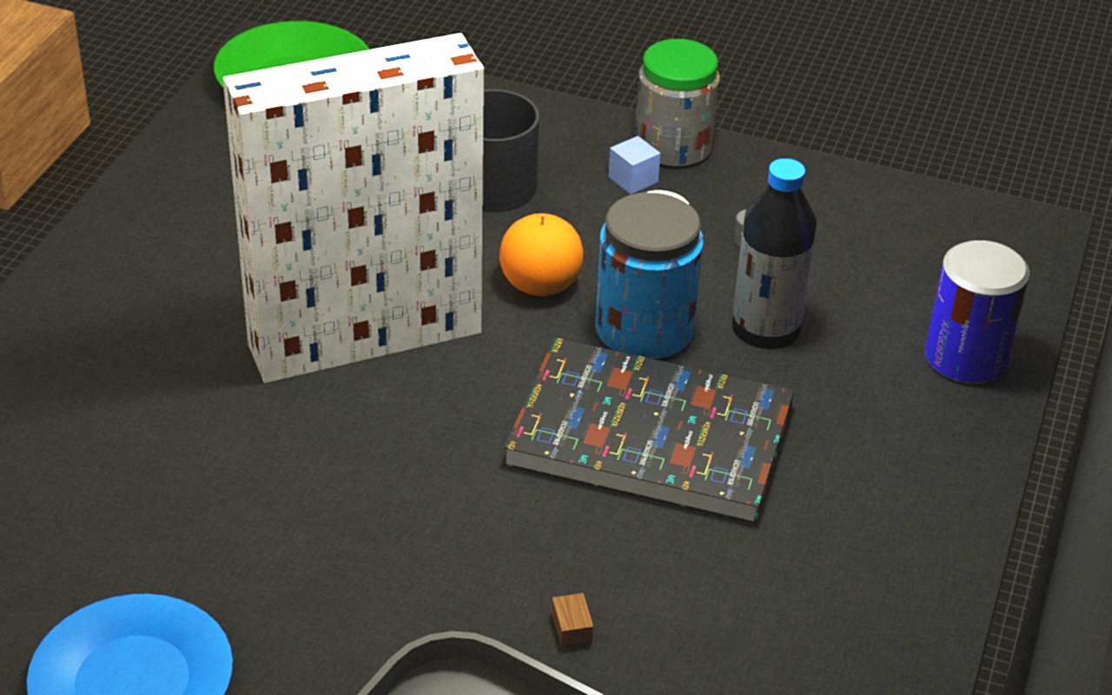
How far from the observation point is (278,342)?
1708 mm

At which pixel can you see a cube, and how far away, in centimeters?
(634, 164), 193.4 centimeters

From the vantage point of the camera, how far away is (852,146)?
3.65 m

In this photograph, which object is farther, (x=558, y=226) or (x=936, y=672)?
(x=558, y=226)

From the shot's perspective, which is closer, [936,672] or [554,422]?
[936,672]

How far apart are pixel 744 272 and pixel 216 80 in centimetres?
65.6

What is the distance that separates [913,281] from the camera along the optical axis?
1867 millimetres

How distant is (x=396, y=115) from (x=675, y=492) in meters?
0.38

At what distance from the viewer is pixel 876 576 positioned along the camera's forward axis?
1584 millimetres

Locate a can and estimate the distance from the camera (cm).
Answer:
(976, 311), 170.2 cm

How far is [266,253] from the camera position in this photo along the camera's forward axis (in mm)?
1641

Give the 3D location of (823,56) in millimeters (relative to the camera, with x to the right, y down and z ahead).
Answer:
(523, -570, 3875)

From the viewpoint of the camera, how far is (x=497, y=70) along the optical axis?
3.80 metres

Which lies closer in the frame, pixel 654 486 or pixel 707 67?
pixel 654 486

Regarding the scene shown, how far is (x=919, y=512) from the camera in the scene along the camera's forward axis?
1639 millimetres

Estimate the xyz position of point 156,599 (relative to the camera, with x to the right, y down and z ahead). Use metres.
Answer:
(-0.307, 0.194, 1.524)

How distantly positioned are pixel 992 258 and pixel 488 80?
624mm

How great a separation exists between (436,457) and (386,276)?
16.4 cm

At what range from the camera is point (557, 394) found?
170.3 cm
